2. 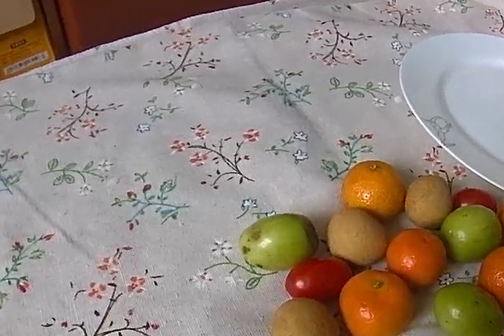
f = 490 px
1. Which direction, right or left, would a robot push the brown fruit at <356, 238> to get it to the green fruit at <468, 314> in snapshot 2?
Right.
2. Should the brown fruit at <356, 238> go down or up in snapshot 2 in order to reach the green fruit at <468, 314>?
Down.
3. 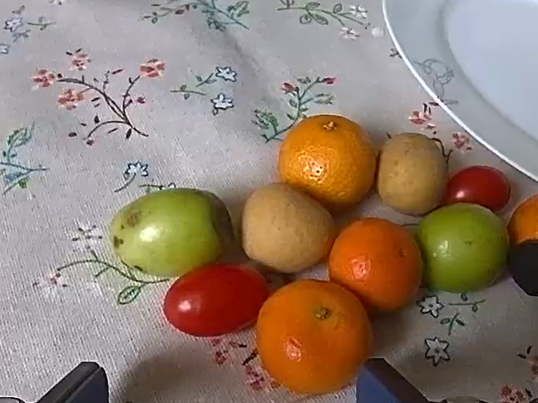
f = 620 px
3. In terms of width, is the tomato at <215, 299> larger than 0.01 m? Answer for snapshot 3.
Yep.
